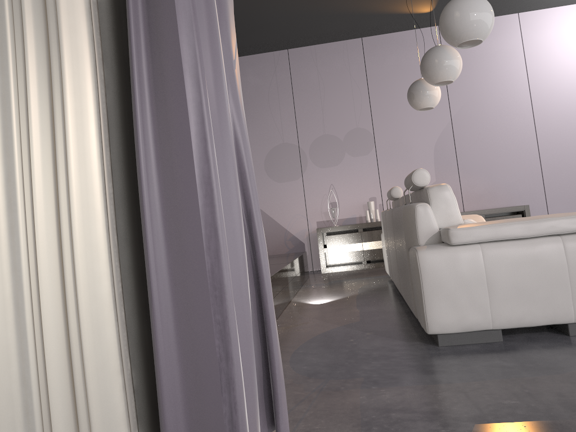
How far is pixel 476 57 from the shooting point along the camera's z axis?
6.42 meters

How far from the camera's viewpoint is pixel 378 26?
631 cm

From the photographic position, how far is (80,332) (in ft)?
2.62

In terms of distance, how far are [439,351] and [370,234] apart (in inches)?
152

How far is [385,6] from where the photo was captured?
572cm

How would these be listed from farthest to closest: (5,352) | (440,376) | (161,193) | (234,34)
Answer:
(440,376)
(234,34)
(161,193)
(5,352)

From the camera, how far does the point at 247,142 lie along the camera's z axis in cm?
147

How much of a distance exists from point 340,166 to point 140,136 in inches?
228

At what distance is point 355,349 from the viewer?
94.7 inches

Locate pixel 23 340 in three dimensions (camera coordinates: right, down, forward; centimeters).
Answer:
(-33, 19, 63)

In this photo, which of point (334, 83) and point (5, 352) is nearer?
point (5, 352)

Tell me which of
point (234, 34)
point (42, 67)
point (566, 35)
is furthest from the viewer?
point (566, 35)

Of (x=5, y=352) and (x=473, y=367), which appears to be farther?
(x=473, y=367)

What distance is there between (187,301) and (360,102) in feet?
19.7

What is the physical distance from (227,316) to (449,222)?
6.06 ft

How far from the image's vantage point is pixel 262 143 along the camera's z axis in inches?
265

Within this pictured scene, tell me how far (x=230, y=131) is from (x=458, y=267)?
5.10ft

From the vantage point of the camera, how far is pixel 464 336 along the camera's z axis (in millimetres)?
2263

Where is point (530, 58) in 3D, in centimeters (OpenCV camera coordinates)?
(308, -169, 633)

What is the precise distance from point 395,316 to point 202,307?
242 centimetres

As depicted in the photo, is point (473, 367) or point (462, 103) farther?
point (462, 103)

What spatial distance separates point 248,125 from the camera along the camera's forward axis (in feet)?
22.2

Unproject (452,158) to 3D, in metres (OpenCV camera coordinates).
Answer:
(2.11, -0.42, 6.39)
